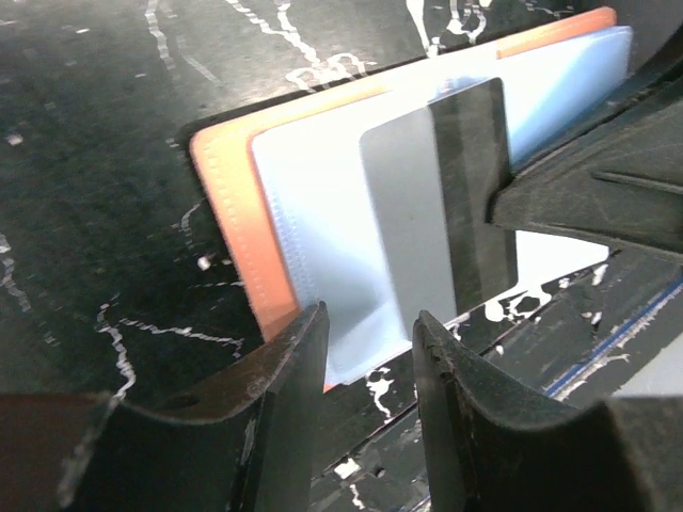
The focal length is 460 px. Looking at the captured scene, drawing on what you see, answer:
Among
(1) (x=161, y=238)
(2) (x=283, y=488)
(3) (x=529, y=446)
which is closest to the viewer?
(3) (x=529, y=446)

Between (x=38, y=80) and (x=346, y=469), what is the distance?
0.603 feet

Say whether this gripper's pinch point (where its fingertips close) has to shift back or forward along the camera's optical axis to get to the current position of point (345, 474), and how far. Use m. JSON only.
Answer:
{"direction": "forward", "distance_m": 0.060}

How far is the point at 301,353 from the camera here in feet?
0.340

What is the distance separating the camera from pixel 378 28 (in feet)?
0.435

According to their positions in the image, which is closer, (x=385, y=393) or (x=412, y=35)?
(x=412, y=35)

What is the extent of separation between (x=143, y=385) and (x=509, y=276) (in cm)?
13.9

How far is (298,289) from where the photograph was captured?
148 mm

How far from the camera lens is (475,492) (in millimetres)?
59

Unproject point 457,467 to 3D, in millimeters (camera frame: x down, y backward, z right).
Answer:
(32, -68, 17)

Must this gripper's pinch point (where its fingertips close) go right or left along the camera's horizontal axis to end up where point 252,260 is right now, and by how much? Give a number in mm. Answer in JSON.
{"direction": "left", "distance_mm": 34}

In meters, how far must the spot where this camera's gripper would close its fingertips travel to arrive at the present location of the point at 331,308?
0.013

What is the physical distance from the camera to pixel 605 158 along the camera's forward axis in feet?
0.462

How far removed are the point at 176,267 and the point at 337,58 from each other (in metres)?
0.075

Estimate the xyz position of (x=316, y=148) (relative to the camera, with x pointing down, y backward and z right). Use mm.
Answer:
(-30, -131, -7)

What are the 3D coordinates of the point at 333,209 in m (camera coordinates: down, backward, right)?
(-0.014, -0.141, -0.002)

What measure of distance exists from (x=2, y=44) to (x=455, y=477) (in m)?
0.121

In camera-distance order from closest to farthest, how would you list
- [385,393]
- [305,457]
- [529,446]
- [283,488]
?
1. [529,446]
2. [283,488]
3. [305,457]
4. [385,393]

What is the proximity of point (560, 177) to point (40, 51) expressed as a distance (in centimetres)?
14.4

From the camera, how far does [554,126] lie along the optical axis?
0.161m

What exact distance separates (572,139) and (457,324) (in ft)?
0.295

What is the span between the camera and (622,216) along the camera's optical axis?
0.491ft

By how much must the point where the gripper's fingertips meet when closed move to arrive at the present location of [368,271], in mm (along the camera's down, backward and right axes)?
(-14, -6, 1)

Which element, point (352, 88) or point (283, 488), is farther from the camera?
point (352, 88)

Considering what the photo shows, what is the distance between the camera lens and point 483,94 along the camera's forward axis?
0.478 feet

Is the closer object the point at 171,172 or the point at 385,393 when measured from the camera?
the point at 171,172

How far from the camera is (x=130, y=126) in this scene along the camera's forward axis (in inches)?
4.55
